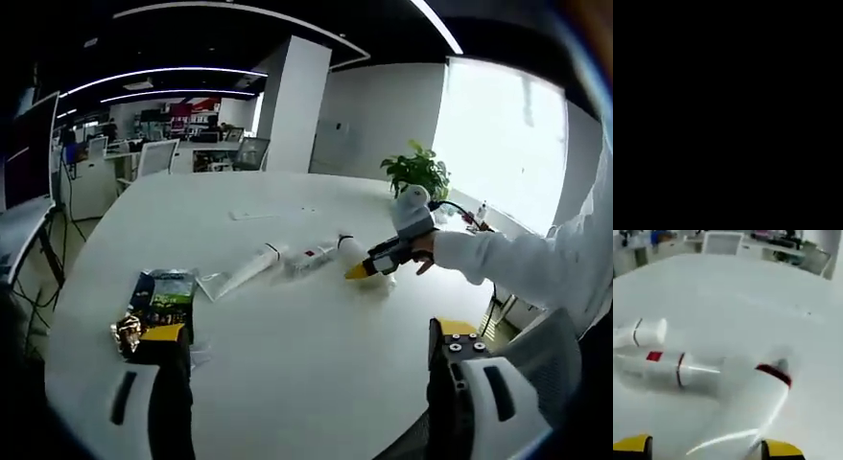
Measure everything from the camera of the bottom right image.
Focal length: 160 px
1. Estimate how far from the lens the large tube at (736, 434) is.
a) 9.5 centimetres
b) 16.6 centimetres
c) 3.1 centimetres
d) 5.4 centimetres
a)
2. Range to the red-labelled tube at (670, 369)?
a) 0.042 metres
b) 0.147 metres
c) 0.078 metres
b)
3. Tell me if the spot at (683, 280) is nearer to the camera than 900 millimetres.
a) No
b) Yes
b)
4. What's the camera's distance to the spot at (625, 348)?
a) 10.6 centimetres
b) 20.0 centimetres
b)
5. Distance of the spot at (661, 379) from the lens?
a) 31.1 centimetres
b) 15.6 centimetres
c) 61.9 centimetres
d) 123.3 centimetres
b)
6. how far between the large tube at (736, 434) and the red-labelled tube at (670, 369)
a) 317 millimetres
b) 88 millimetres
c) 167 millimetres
b)
